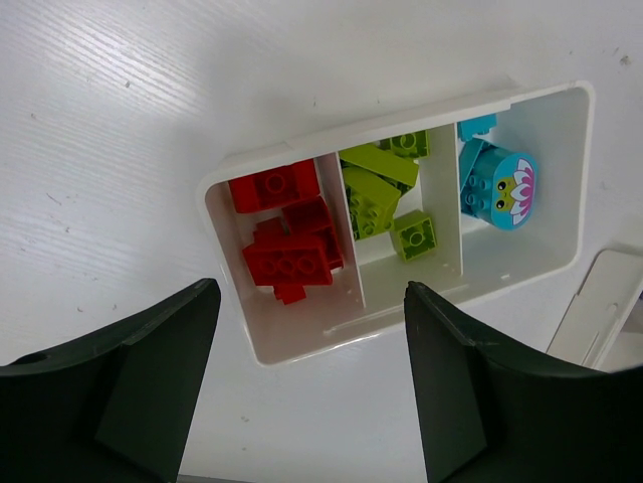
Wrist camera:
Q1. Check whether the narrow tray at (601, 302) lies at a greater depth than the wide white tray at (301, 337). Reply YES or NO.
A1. YES

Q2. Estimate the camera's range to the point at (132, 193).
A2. 29.4 cm

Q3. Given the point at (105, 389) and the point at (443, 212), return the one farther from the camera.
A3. the point at (443, 212)

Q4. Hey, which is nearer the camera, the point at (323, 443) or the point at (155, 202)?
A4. the point at (155, 202)

